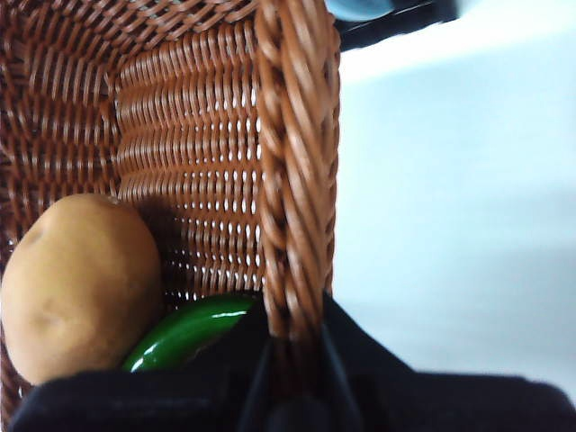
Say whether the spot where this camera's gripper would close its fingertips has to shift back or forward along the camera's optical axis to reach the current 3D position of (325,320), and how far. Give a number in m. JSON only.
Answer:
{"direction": "back", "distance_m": 0.023}

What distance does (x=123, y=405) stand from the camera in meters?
0.053

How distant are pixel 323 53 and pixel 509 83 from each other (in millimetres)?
278

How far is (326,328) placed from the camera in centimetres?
9.7

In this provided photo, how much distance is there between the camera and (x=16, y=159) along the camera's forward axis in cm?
20.7

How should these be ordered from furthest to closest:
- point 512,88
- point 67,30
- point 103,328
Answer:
point 512,88 > point 67,30 > point 103,328

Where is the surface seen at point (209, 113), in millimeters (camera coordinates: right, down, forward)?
(-40, -47, 187)

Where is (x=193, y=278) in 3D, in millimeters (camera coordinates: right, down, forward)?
(-49, 30, 193)

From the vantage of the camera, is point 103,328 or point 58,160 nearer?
point 103,328

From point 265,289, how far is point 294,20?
0.062 meters

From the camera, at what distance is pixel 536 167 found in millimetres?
279

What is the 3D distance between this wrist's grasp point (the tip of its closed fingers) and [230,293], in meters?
0.042

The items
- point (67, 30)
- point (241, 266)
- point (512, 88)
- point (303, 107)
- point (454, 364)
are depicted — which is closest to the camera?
point (303, 107)

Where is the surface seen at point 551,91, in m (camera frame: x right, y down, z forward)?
(0.184, -0.089, 0.293)

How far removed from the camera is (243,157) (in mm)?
177

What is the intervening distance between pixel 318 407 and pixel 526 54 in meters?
0.332

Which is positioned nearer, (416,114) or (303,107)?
(303,107)

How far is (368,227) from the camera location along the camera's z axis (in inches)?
13.33

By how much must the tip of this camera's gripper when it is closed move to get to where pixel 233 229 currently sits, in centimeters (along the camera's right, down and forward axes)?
(-2.8, -2.3, 5.6)

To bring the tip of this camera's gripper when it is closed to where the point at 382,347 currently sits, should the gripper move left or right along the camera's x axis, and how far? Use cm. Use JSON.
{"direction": "right", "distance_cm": 1.8}

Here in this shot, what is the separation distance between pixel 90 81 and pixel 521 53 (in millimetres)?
308

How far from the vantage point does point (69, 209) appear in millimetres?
164

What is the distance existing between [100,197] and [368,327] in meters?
0.212

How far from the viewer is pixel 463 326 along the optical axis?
0.883ft

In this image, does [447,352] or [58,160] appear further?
[447,352]

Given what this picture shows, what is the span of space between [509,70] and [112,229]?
12.14 inches

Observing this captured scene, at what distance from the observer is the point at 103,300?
0.497 ft
